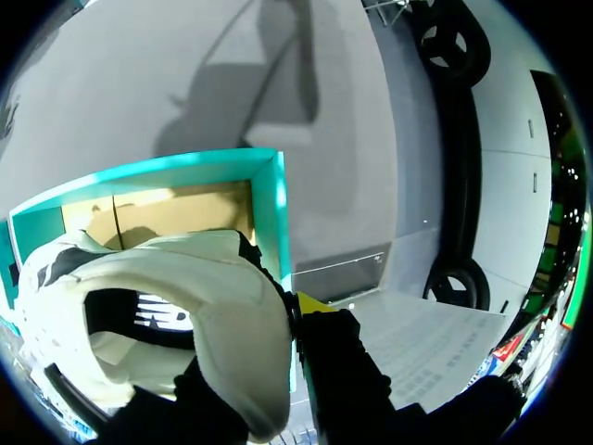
Along the viewing direction, how far away is the point at (327, 273)?
about 339 mm

Camera distance of the point at (342, 172)?
about 308 mm

Guess how far the point at (307, 145) is from the lens.
about 281 mm

How far away does the point at (197, 231) sit from the point where this was shot?
about 252 mm

How far is it from the point at (346, 286) over to the point at (349, 124)?
about 300 mm

For my depth test, please say which of the point at (349, 124) and the point at (346, 286) is the farther object.
the point at (346, 286)

How far off is the point at (303, 272) from the point at (307, 145)?
about 205 mm

